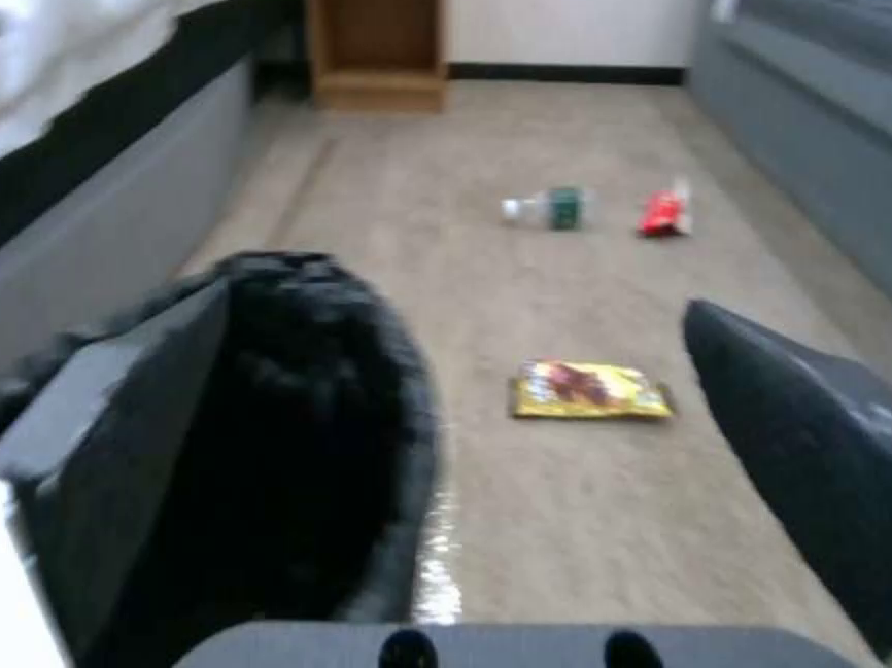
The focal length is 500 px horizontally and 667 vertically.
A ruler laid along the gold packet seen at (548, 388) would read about twenty-one centimetres.
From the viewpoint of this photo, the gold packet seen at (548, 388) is sixty-nine centimetres away.
